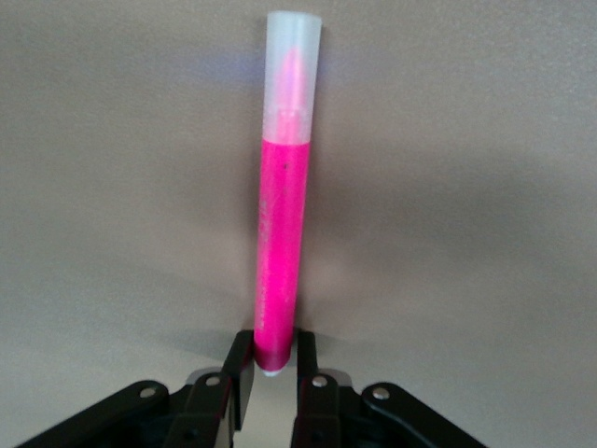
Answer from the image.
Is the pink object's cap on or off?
The cap is on.
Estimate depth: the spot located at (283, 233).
about 12.0 centimeters
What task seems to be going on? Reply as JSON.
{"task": "picking up or holding a pink marker with the gripper"}
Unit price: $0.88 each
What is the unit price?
$0.88 each
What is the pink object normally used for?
It looks like a highlighter, used for marking text.
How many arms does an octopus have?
Eight arms
